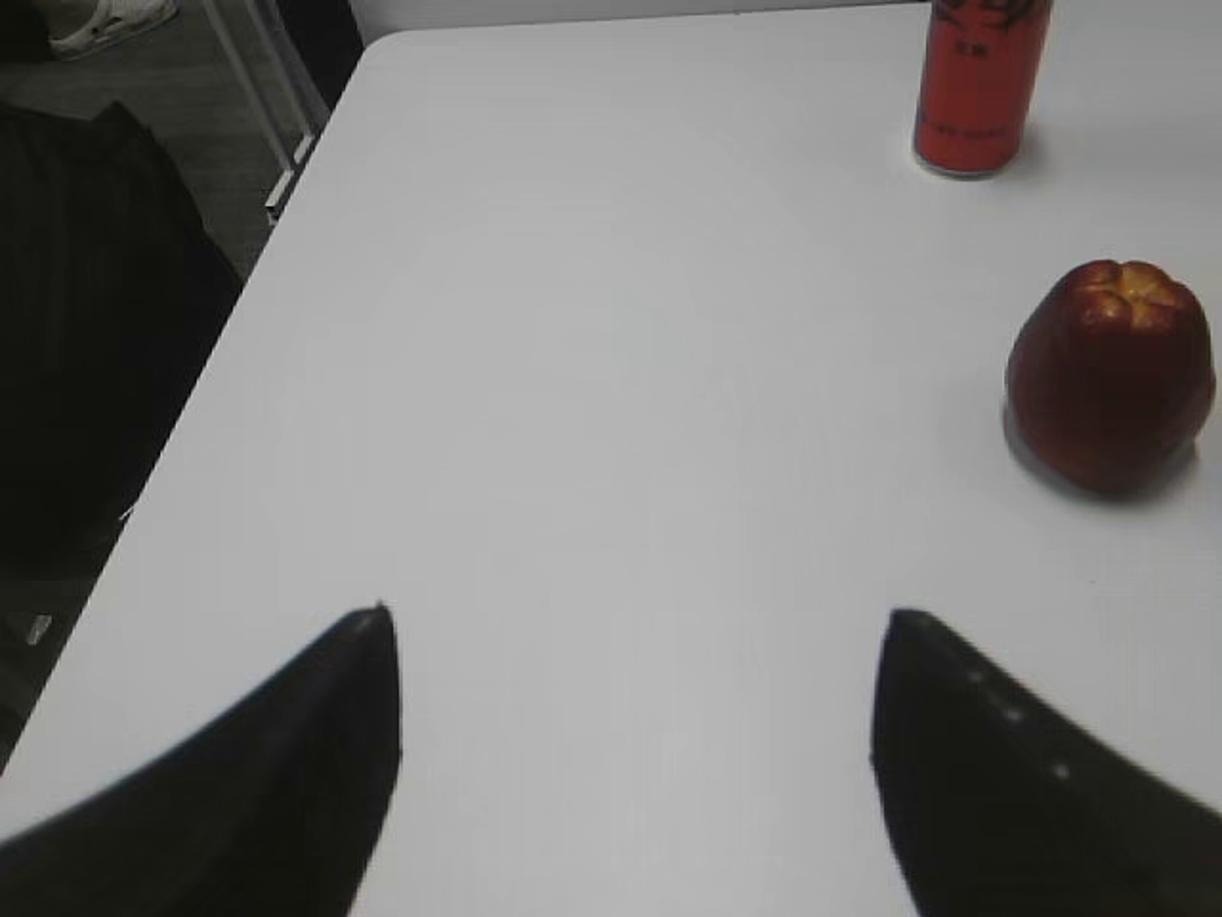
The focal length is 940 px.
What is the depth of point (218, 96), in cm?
203.7
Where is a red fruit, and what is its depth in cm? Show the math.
Position in the image: (1112, 379)
Endpoints: (1066, 487), (1158, 269)
Size in the image = √((1158 − 1066)² + (487 − 269)²) = 237 px
True size ≈ 8.8 cm
Distance from the camera = focal length × true size / size in the image = 940 × 8.8 / 237 = 34.9 cm
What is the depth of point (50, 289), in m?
0.882
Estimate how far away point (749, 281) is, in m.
0.457
